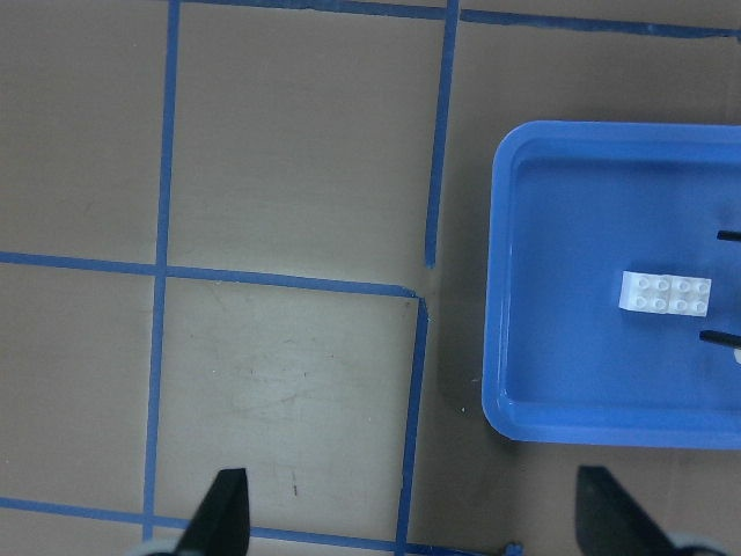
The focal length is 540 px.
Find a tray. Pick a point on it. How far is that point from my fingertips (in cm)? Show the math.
Where the fingertips would meet: pixel (415, 472), depth ~ 16.0 cm
Tray: pixel (514, 411), depth ~ 46.9 cm
Forward = object depth - fingertip depth = 46.9 - 16.0 = 30.9 cm
Right of the fingertips ~ 11.1 cm
Down from the fingertips ~ 5.7 cm
Distance = sqrt(forward**2 + right**2 + down**2) = sqrt(30.9**2 + 11.1**2 + 5.7**2) = 33.3 cm
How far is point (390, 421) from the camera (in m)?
0.49
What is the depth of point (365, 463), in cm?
49.4
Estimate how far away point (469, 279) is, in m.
0.47
